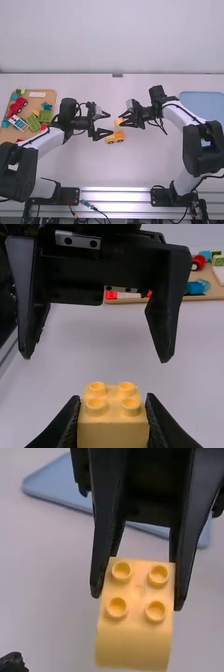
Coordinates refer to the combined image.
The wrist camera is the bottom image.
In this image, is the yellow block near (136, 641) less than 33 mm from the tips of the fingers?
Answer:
Yes
